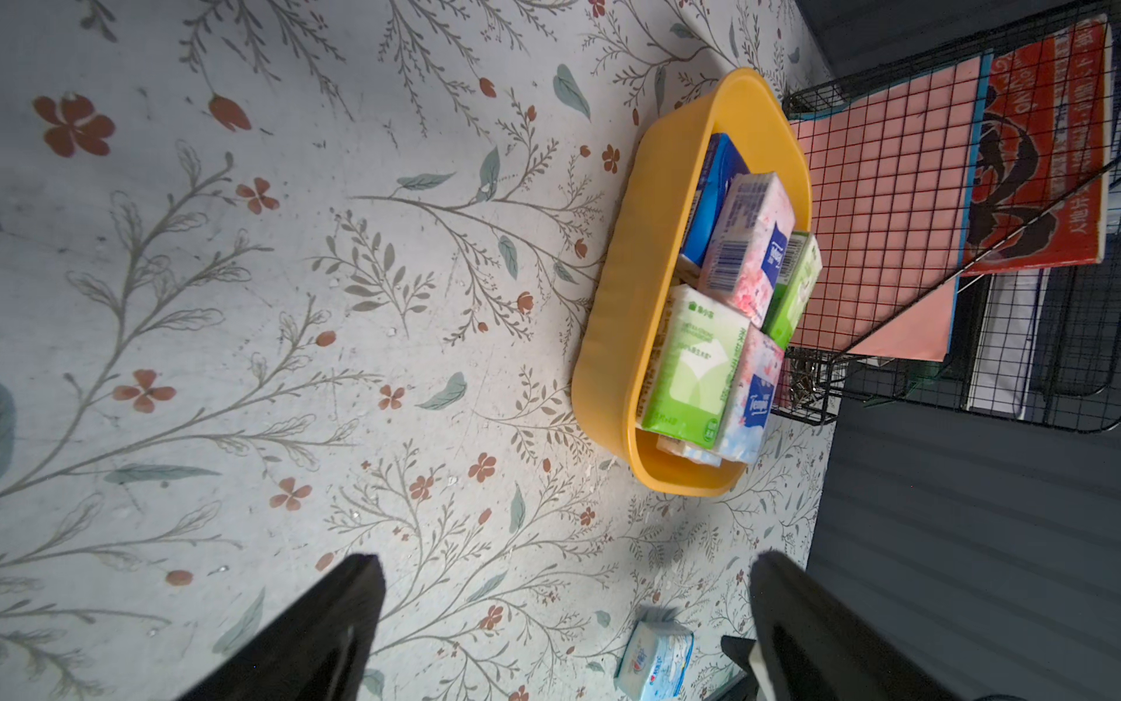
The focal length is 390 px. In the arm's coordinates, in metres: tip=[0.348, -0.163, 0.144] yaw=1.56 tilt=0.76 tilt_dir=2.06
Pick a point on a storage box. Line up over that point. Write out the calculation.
Storage box: pixel (612, 315)
Where the gripper would land: (391, 433)
Error right in the image ≈ 0.118 m
Error up in the image ≈ 0.051 m
Image right, in the arm's axes = (cos(yaw), sin(yaw)) = (cos(1.56), sin(1.56)) = (0.011, 1.000)
Image up, in the arm's axes = (-sin(yaw), cos(yaw)) = (-1.000, 0.011)
Move = error right * image right + error up * image up = 0.118 * (0.011, 1.000) + 0.051 * (-1.000, 0.011) = (-0.050, 0.119) m
New position = tip + move = (0.348, -0.163) + (-0.050, 0.119) = (0.298, -0.044) m
Length of the move = sqrt((-0.050)^2 + 0.119^2) = 0.129 m
Lined up already (within 0.02 m)? 0.129 >= 0.02, so no
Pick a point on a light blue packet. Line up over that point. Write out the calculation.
Light blue packet: pixel (655, 662)
Where the gripper would land: (391, 433)
Error right in the image ≈ 0.189 m
Error up in the image ≈ -0.217 m
Image right, in the arm's axes = (cos(yaw), sin(yaw)) = (cos(1.56), sin(1.56)) = (0.011, 1.000)
Image up, in the arm's axes = (-sin(yaw), cos(yaw)) = (-1.000, 0.011)
Move = error right * image right + error up * image up = 0.189 * (0.011, 1.000) + (-0.217) * (-1.000, 0.011) = (0.219, 0.187) m
New position = tip + move = (0.348, -0.163) + (0.219, 0.187) = (0.567, 0.024) m
Length of the move = sqrt(0.219^2 + 0.187^2) = 0.288 m
Lined up already (within 0.02 m)? 0.288 >= 0.02, so no
